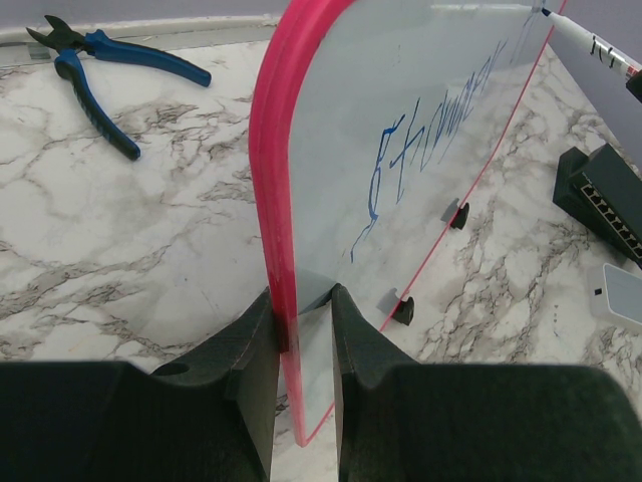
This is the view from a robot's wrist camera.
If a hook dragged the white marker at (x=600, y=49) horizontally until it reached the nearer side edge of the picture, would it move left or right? Right
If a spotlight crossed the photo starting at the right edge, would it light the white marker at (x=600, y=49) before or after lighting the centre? Before
